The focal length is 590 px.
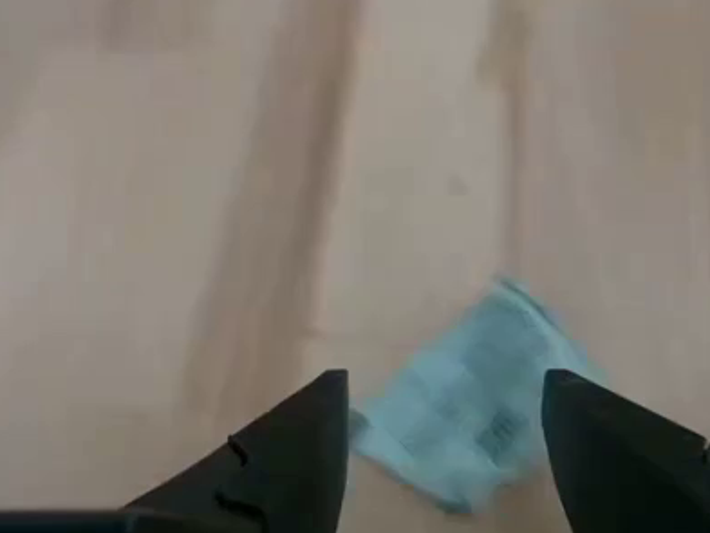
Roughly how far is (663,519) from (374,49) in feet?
0.464

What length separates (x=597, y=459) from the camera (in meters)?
0.081

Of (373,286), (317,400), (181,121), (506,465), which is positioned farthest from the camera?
(181,121)

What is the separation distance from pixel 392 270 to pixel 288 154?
44 millimetres

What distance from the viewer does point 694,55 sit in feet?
0.513

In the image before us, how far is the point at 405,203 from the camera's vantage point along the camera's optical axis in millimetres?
149

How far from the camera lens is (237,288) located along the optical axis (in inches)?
5.75

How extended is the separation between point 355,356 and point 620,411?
6.7 centimetres

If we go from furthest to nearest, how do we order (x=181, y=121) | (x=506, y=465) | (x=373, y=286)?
(x=181, y=121) > (x=373, y=286) > (x=506, y=465)

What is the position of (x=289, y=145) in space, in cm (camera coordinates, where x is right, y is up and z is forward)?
(-1.7, 3.2, 16.0)

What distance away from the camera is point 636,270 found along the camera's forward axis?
13.6 cm

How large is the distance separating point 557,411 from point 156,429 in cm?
9.0

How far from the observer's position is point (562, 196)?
145mm

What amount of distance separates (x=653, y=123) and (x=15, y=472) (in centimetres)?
17.8

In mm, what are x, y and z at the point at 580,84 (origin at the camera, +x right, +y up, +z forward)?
(61, 49, 157)

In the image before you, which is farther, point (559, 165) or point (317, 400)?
point (559, 165)

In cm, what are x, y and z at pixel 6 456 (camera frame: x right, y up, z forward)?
(-8.1, -4.4, 13.7)

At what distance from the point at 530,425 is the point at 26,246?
134 millimetres

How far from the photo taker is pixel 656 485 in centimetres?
6.6

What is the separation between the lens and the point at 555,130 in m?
0.152

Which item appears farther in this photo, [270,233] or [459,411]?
[270,233]

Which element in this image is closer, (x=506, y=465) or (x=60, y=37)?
(x=506, y=465)

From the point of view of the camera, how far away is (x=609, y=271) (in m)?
0.136
